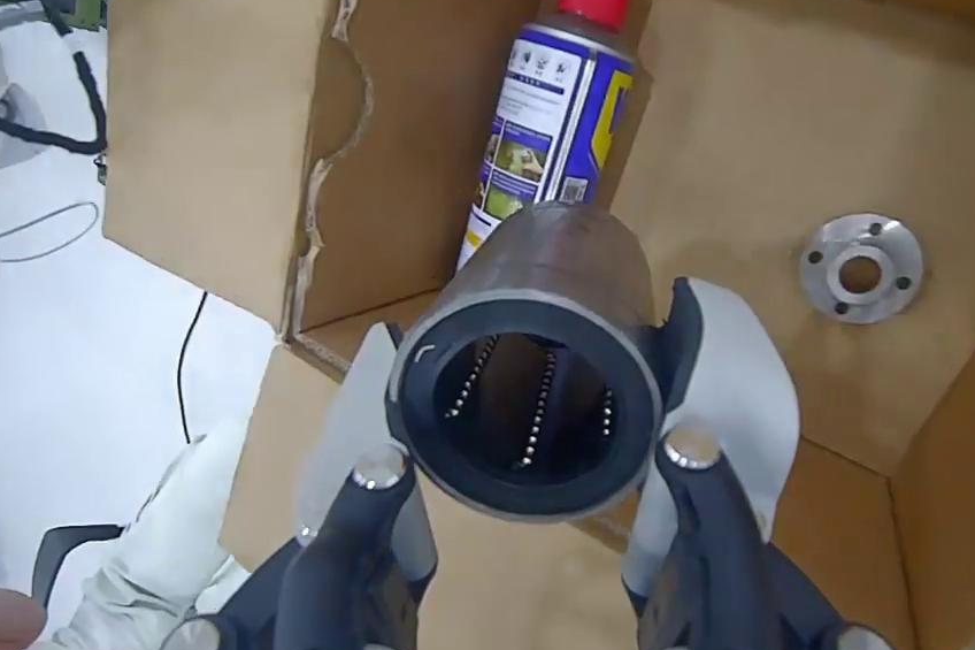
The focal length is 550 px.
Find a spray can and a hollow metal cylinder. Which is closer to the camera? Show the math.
Spray can: pixel (568, 75), depth: about 26.7 cm
Hollow metal cylinder: pixel (522, 396), depth: about 12.7 cm
Compare the depths: 12.7 < 26.7
Answer: hollow metal cylinder
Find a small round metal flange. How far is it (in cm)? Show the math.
Pixel: (865, 261)
Endpoints: (800, 269), (924, 269)
Size in pixels = 924 - 800 = 124 px
True size: about 6.1 cm
Distance from the camera = focal length * true size / size in pixels = 550 * 6.1 / 124 = 27.1 cm
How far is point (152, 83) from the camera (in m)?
0.258
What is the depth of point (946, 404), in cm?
27.0
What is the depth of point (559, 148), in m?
0.280
